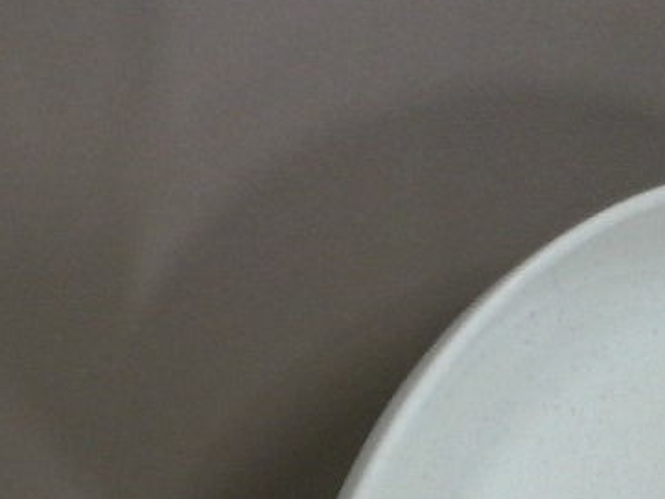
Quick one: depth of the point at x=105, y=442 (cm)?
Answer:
16.5cm
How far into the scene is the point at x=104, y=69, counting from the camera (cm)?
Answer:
16.1cm
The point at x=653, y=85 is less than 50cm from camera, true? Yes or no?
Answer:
yes
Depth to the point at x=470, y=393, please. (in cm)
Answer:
17.4cm
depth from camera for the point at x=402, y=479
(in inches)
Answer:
6.6in
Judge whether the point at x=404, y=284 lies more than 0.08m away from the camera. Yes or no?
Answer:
yes
